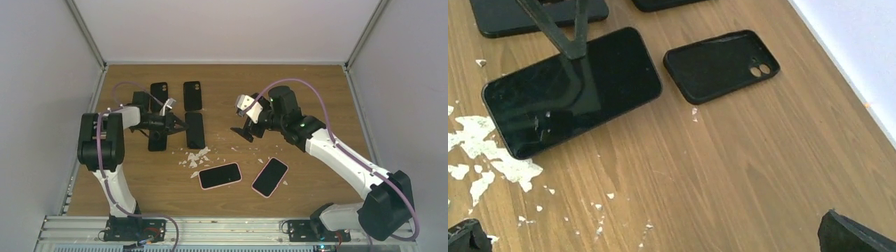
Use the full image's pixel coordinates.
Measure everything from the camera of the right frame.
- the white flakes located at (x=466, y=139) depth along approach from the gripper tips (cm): 19.6
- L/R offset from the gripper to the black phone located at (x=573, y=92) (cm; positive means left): +7.0
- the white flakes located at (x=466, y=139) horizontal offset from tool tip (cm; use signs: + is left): +16.7
